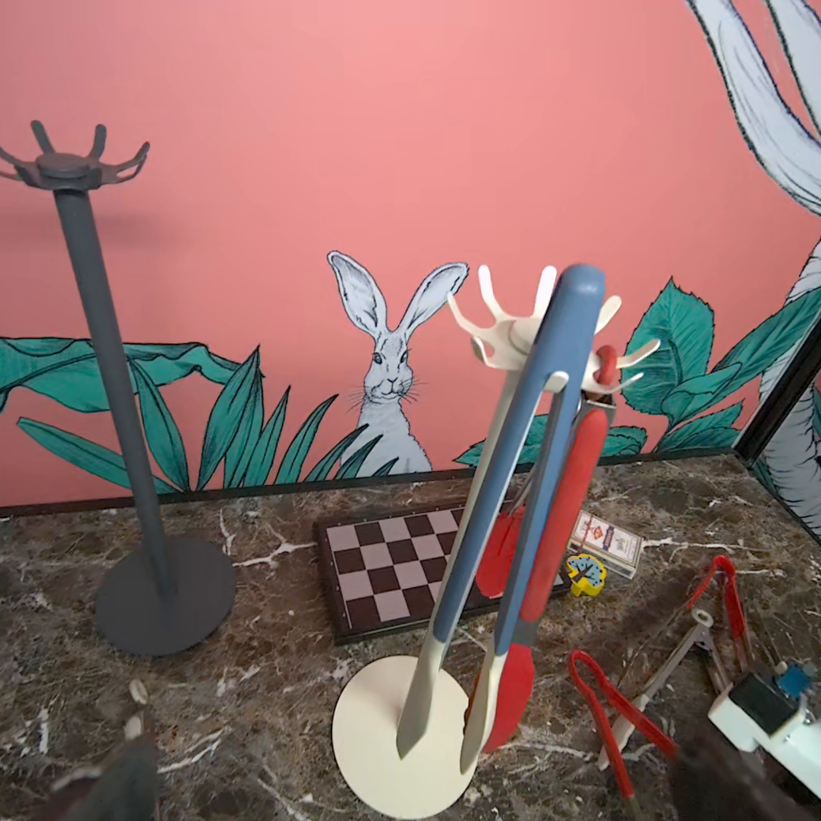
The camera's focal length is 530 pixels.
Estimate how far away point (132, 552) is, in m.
0.604
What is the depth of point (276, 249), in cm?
55.3
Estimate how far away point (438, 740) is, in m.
0.500
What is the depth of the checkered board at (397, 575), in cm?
63.6
